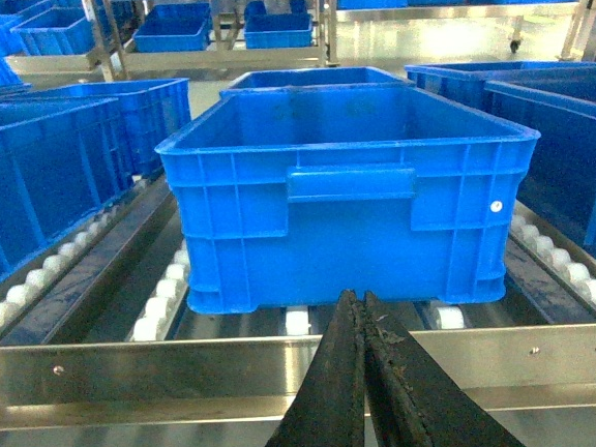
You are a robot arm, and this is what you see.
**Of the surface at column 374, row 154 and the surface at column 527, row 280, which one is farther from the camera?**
the surface at column 527, row 280

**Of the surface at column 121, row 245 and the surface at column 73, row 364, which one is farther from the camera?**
the surface at column 121, row 245

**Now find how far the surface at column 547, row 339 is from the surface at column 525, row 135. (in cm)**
around 17.3 centimeters

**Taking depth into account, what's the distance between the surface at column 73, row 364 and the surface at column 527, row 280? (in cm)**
around 41.8 centimeters

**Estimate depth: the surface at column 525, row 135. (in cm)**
around 33.8 centimeters

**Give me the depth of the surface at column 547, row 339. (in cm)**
around 34.3 centimeters

